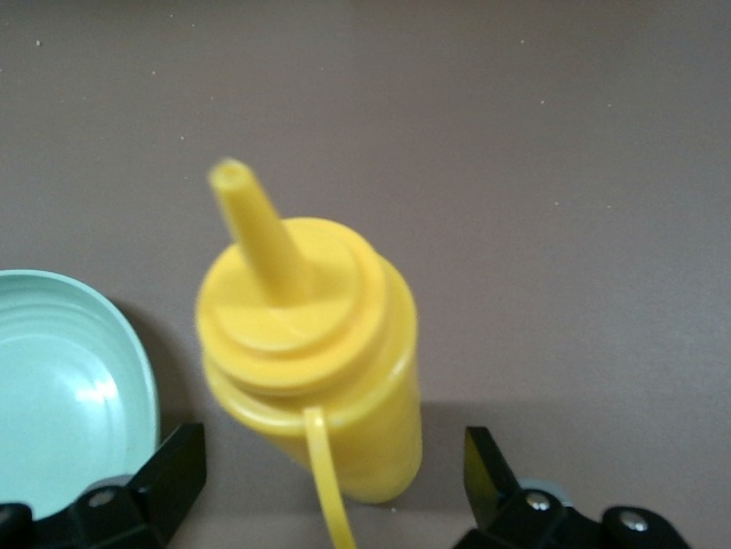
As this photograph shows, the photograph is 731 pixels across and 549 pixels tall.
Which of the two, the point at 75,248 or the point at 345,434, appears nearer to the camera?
the point at 345,434

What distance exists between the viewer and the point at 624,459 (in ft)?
0.65

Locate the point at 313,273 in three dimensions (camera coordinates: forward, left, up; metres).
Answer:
(0.083, 0.010, 0.000)

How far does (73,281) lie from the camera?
23.2 cm

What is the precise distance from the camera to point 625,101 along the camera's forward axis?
26.9 centimetres

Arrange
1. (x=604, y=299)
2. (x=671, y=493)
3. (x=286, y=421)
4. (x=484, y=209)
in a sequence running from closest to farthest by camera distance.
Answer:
(x=286, y=421), (x=671, y=493), (x=604, y=299), (x=484, y=209)

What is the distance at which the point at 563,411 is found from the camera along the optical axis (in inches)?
8.20

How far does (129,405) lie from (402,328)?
0.19 metres

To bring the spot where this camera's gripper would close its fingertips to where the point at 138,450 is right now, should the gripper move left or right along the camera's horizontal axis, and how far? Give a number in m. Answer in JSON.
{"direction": "left", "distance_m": 0.098}

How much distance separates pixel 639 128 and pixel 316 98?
0.660 feet

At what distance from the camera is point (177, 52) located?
1.076ft

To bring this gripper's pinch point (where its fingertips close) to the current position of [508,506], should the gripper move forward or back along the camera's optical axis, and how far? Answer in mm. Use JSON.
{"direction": "back", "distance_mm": 60}

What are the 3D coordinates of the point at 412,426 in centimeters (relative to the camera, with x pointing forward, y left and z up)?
(13.5, -1.4, -4.6)

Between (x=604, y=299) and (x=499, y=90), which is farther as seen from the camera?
(x=499, y=90)

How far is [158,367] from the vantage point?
238 mm

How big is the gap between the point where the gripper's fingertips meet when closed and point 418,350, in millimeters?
76

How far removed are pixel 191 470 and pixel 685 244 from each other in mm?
255

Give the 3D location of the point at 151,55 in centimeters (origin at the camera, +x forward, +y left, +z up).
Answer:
(33.0, 16.3, 16.6)

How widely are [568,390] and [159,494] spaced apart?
17.9 cm

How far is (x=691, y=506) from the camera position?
0.19 meters

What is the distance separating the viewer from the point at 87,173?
29.4 centimetres

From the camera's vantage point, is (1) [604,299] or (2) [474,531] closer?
(2) [474,531]

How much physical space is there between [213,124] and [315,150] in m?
0.08

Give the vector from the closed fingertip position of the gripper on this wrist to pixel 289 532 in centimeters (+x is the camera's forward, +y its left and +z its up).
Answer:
(3.8, 2.5, -5.8)

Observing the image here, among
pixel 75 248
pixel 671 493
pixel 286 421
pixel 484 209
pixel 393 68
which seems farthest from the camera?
pixel 393 68

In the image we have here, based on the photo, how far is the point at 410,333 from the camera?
8.9cm

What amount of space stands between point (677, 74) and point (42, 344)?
0.41m
